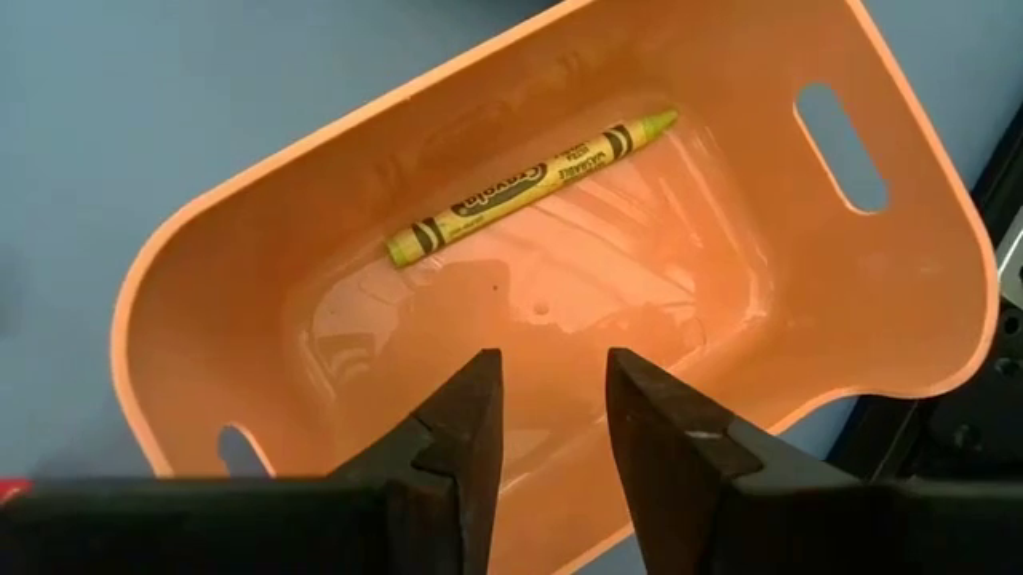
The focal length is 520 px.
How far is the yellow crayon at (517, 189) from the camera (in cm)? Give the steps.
Real size ≈ 9.3 cm
Edges: (390, 254), (675, 111)
Size in the image = √((675 - 390)² + (254 - 111)²) = 319 px
Distance from the camera = focal length · real size / size in the image = 520 · 9.3 / 319 = 15.2 cm
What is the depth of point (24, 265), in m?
0.138
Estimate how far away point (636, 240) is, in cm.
15.7
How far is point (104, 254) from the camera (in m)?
0.141
